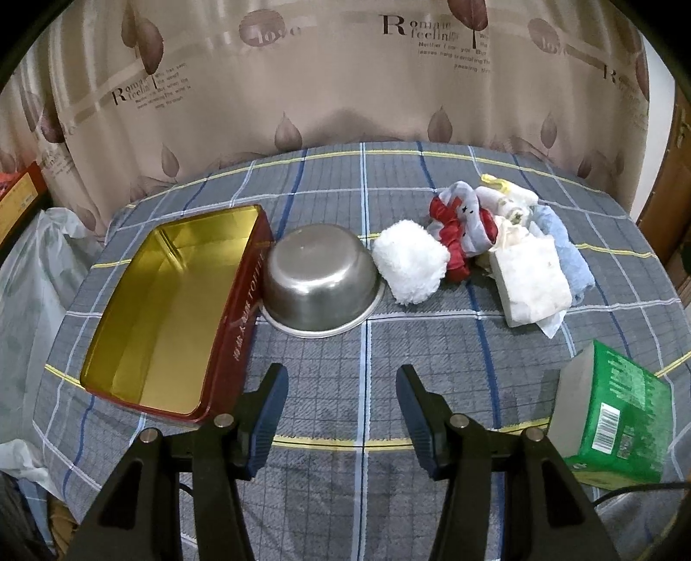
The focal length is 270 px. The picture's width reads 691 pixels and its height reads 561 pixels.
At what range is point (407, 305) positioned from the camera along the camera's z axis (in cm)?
22.9

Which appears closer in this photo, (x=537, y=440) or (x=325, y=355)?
(x=537, y=440)

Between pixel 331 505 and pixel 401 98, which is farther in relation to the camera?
pixel 401 98

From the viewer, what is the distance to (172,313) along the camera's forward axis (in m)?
0.26

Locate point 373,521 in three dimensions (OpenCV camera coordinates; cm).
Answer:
(2.2, 15.2, 13.1)

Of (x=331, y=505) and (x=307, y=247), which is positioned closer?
(x=331, y=505)

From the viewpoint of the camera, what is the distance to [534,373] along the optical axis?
178 mm

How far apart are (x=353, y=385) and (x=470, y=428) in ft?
0.44

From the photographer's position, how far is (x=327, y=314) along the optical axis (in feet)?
0.73

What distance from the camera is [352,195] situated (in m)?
0.35

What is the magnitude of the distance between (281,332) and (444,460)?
0.628ft

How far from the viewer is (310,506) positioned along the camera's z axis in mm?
142

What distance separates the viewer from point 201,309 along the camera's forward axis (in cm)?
25.7

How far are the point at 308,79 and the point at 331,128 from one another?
10.6 centimetres

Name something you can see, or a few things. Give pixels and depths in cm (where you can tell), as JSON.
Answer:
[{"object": "open red tin", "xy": [242, 311], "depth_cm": 21.6}, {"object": "rolled blue towel", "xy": [569, 255]}, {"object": "beige leaf-print curtain", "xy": [346, 86], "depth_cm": 34.5}, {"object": "white fluffy ball", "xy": [410, 266], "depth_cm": 21.1}, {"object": "steel bowl", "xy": [322, 278], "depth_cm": 21.6}, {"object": "plaid tablecloth", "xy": [337, 345], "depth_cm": 22.0}]

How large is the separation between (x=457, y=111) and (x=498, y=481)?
53.6cm

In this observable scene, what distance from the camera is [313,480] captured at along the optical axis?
15.3 centimetres

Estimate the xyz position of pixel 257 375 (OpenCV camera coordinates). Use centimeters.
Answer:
(-7.0, 6.5, 21.0)
